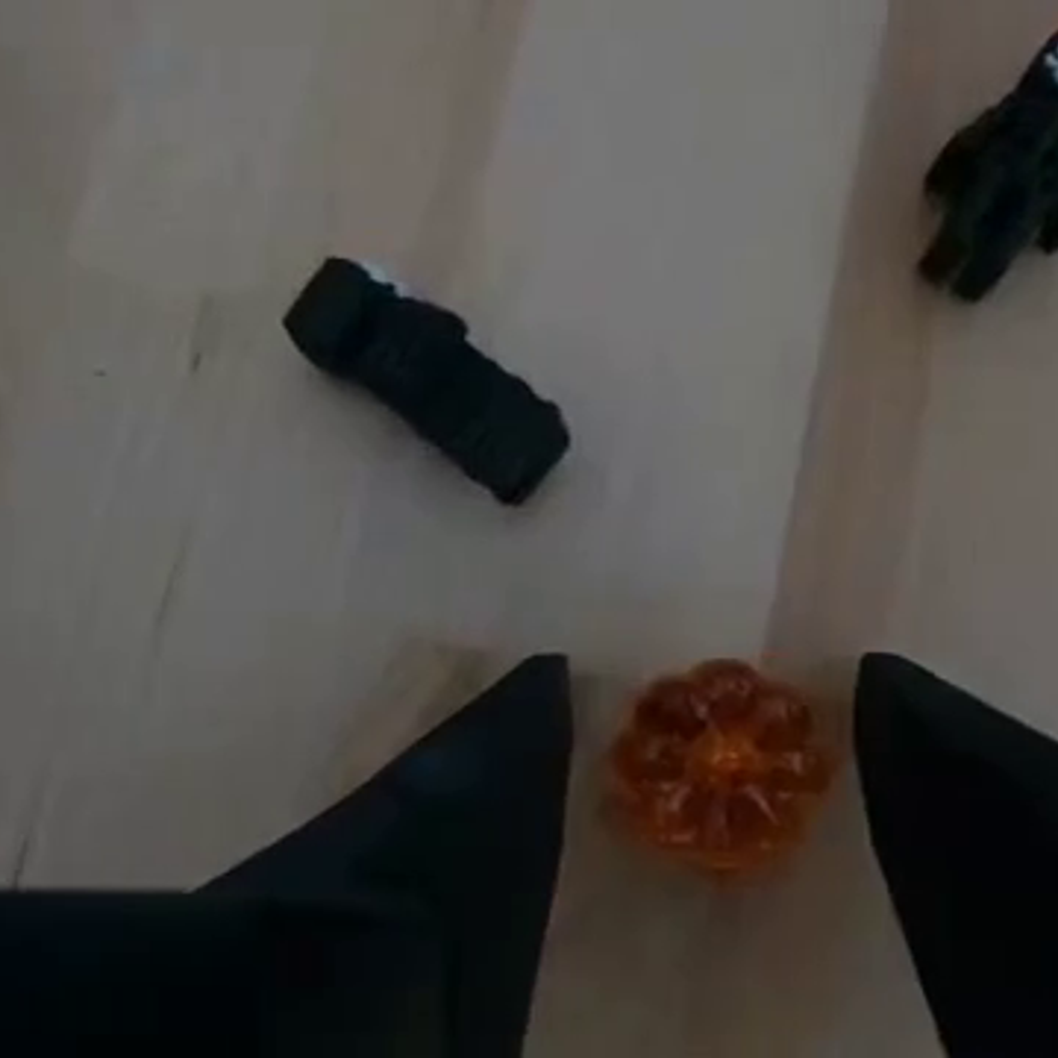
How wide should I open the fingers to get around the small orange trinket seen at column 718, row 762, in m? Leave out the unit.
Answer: 0.022
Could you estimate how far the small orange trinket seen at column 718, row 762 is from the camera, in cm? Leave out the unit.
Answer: 10.3
